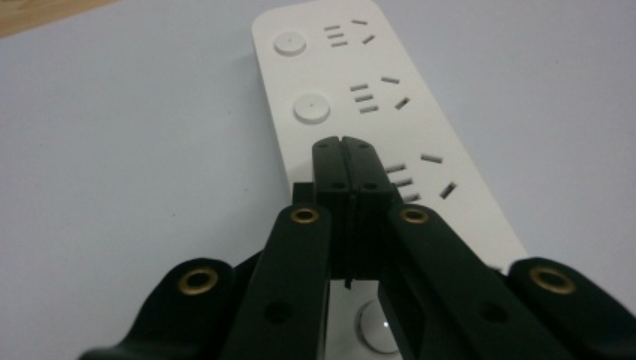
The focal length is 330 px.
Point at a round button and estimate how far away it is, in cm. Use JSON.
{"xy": [290, 45], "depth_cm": 15.0}
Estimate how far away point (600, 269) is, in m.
0.132
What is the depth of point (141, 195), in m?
0.150
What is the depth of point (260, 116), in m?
0.171
